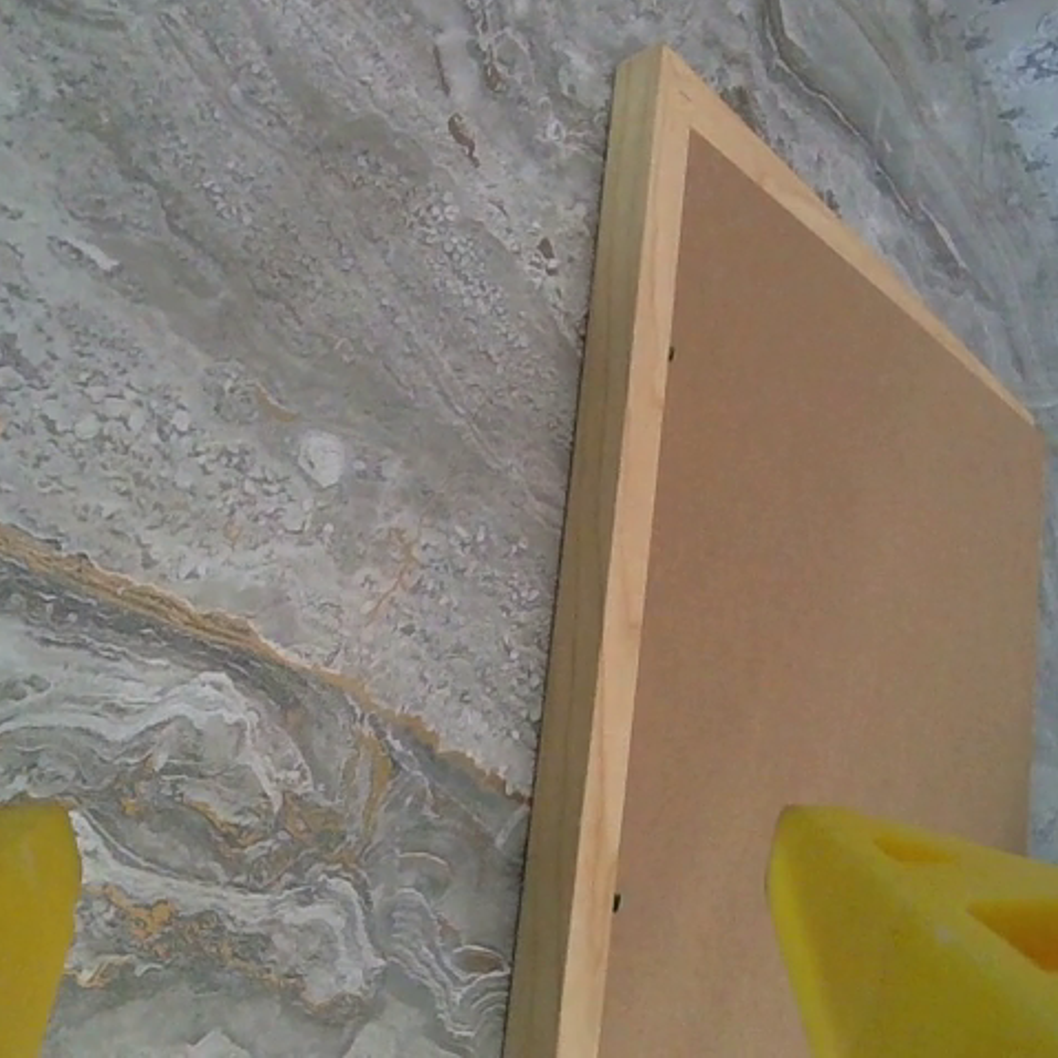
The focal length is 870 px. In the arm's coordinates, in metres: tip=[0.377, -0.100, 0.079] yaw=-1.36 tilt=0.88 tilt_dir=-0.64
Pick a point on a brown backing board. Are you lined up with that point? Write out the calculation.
Brown backing board: pixel (800, 584)
Spot straight below the gripper: (158, 770)
Offset right in the image ≈ 0.192 m
Offset up in the image ≈ 0.033 m
Image right, in the arm's axes = (cos(yaw), sin(yaw)) = (cos(-1.36), sin(-1.36)) = (0.209, -0.978)
Image up, in the arm's axes = (-sin(yaw), cos(yaw)) = (0.978, 0.209)
Move = offset right × image right + offset up × image up = 0.192 × (0.209, -0.978) + 0.033 × (0.978, 0.209) = (0.072, -0.181) m
New position = tip + move = (0.377, -0.100) + (0.072, -0.181) = (0.449, -0.281) m
Distance to move = √(0.072² + (-0.181)²) = 0.195 m
Lined up (within 0.02 m)? 0.195 ≥ 0.02, so no
